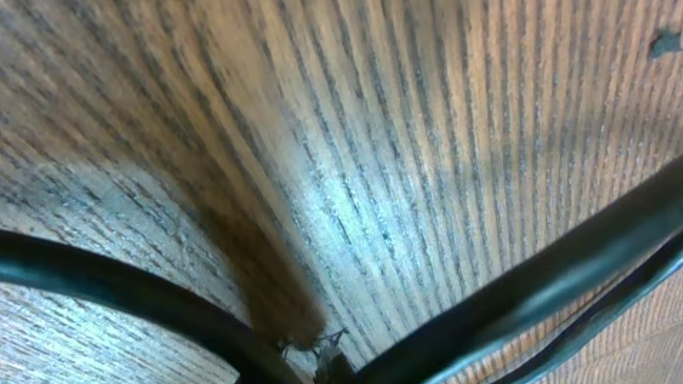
**Question:** Is the surface at (342, 277) or is the surface at (303, 114) the farther one from the camera?
**Answer:** surface at (342, 277)

**Question:** Is the surface at (309, 371) or is the surface at (209, 261) the farther one from the camera?
**Answer:** surface at (309, 371)

**Question:** Estimate depth: the surface at (67, 346). Give it in millimetres. Digits only.
**Answer:** 73

**Question:** the depth at the surface at (393, 120) in millimetres? Digits only.
**Answer:** 66

**Question:** How far into the scene is the surface at (126, 354), counting from the camera in millimetres? Digits only.
**Answer:** 79

**Question:** What's the spatial distance between the surface at (309, 371) and the surface at (393, 120) in millimetres? Digits only.
**Answer:** 65

**Question:** In three-dimensional space, how far apart are the surface at (126, 354) and the surface at (342, 277) in millimetres? Digits only.
**Answer:** 41

